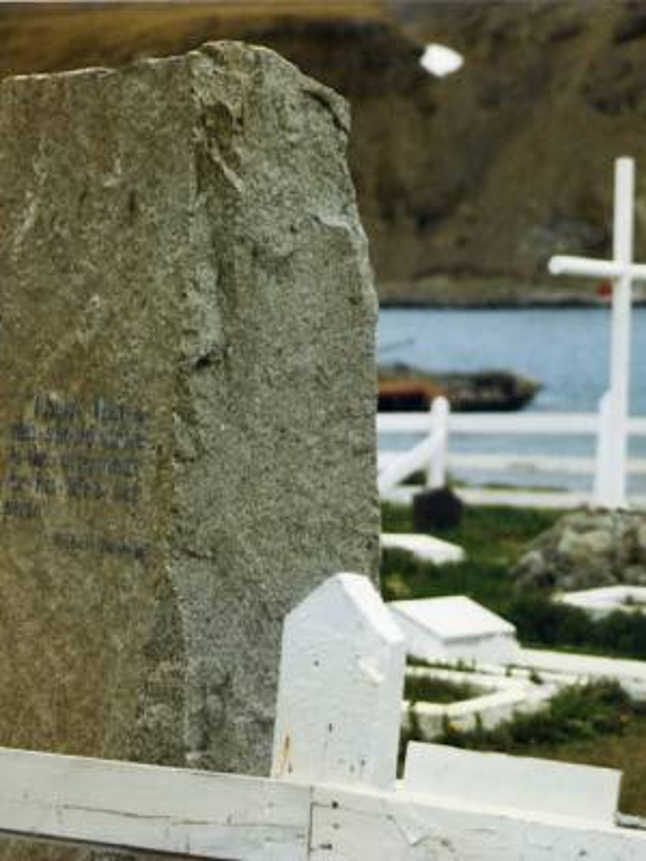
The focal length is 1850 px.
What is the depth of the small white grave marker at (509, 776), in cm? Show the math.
Edge pixels: (403, 768), (619, 798)
True span parallel to the image plane ≈ 31.5 cm
Span in the image = √((619 − 403)² + (798 − 768)²) = 218 px
Distance from the camera = focal length × true span / span in the image = 1850 × 31.5 / 218 = 267.3 cm
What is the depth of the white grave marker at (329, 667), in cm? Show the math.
Edge pixels: (352, 573), (334, 784)
True span parallel to the image plane ≈ 28.9 cm
Span in the image = √((352 − 334)² + (784 − 573)²) = 212 px
Distance from the camera = focal length × true span / span in the image = 1850 × 28.9 / 212 = 252.2 cm
